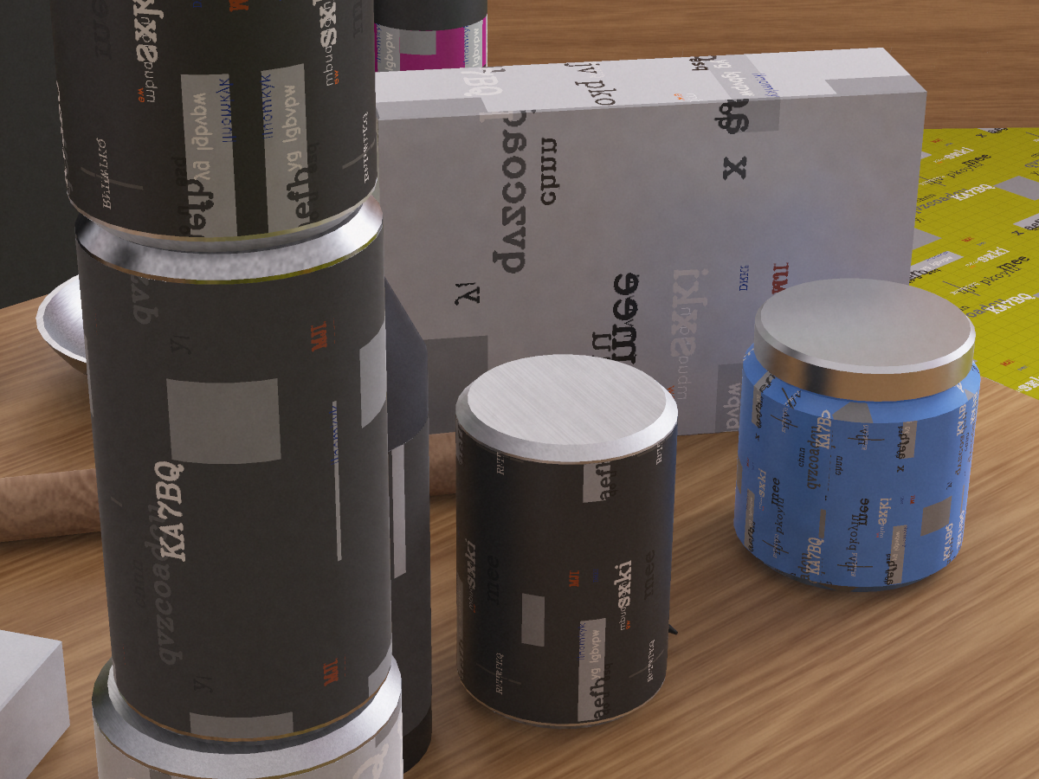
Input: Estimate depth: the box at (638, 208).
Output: The box at (638, 208) lies at roughly 35.8 inches from the camera.
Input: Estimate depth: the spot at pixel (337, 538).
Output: The spot at pixel (337, 538) lies at roughly 19.6 inches from the camera.
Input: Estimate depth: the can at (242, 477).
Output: The can at (242, 477) lies at roughly 18.9 inches from the camera.
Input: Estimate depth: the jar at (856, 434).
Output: The jar at (856, 434) lies at roughly 32.0 inches from the camera.
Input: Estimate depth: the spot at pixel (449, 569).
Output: The spot at pixel (449, 569) lies at roughly 34.0 inches from the camera.
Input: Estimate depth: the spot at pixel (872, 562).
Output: The spot at pixel (872, 562) lies at roughly 33.0 inches from the camera.
